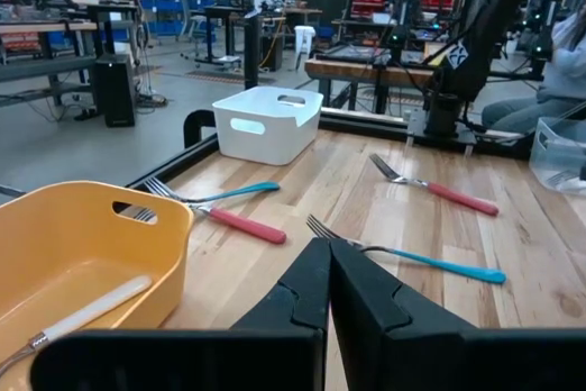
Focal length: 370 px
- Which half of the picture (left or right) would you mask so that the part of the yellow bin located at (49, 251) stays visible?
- right
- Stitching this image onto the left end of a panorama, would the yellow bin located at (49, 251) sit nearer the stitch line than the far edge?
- no
